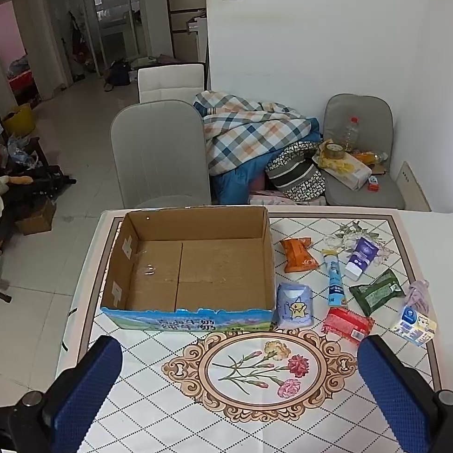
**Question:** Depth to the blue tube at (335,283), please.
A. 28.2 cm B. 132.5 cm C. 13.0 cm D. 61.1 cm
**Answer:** D. 61.1 cm

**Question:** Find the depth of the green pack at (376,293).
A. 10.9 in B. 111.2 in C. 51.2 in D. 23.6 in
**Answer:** D. 23.6 in

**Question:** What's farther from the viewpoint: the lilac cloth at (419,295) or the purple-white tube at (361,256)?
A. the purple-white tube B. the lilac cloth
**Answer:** A. the purple-white tube

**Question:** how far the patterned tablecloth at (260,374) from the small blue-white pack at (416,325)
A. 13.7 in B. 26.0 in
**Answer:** A. 13.7 in

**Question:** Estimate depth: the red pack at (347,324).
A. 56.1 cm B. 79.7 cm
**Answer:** A. 56.1 cm

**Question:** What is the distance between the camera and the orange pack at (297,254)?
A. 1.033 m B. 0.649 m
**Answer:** B. 0.649 m

